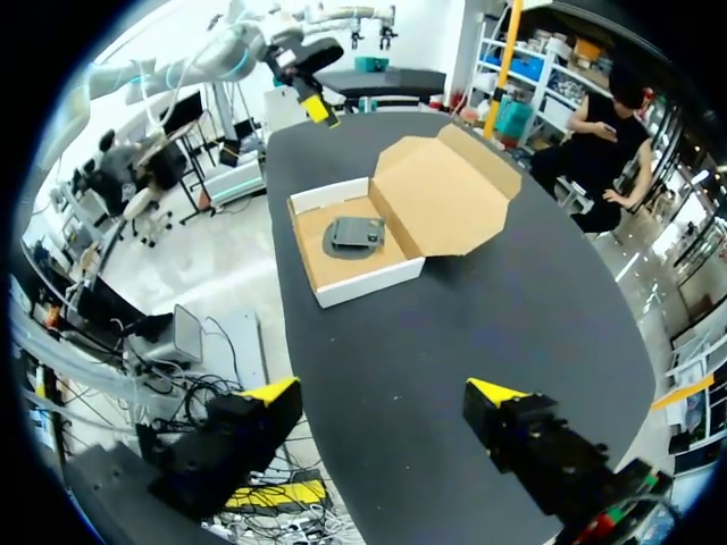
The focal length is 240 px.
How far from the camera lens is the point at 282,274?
1.080 feet

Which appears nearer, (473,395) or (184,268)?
(473,395)

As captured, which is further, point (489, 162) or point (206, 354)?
point (206, 354)

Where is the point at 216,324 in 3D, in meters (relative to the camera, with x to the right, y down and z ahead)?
(-0.791, 0.157, 0.946)

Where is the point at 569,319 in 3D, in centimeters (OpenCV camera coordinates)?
(32.6, 4.8, 31.2)

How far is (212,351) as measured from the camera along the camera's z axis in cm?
87.6

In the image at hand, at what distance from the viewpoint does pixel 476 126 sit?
2.28 metres

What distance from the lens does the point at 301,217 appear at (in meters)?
0.38

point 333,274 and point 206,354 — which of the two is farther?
point 206,354

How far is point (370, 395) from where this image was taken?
0.827 feet

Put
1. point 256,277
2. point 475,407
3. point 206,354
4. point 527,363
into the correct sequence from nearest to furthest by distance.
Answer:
point 475,407 < point 527,363 < point 206,354 < point 256,277

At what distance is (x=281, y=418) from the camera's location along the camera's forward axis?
9.2 centimetres

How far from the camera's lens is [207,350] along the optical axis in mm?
874

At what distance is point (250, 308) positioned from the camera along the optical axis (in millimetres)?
1004

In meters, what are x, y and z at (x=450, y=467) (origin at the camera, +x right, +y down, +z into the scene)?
(0.081, 0.202, 0.210)

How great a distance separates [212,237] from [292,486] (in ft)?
5.22

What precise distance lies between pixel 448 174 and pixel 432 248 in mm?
130

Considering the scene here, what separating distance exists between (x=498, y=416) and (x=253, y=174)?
1.81 meters

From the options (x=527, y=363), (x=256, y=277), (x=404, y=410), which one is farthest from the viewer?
(x=256, y=277)

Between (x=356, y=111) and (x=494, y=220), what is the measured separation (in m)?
1.34

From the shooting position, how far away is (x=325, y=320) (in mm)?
295

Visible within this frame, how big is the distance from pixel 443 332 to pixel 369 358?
0.10 meters

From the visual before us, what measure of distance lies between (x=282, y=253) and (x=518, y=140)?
3119 millimetres
